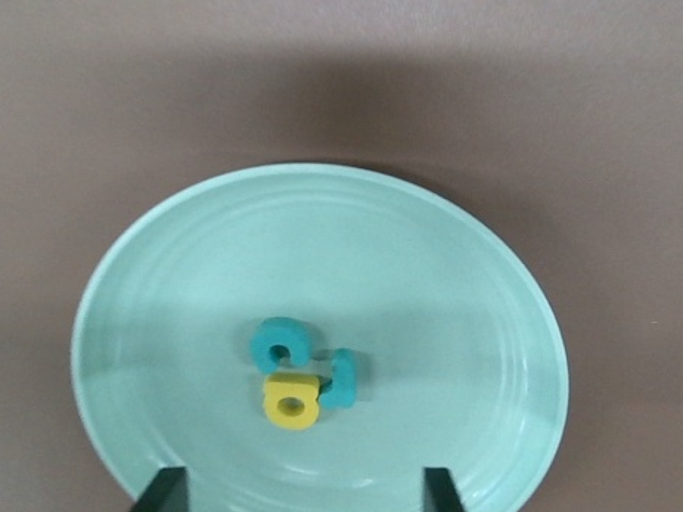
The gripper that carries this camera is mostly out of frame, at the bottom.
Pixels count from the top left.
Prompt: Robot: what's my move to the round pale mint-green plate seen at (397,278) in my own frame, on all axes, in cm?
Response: Right 3.2 centimetres, then up 5.6 centimetres, then forward 6.6 centimetres

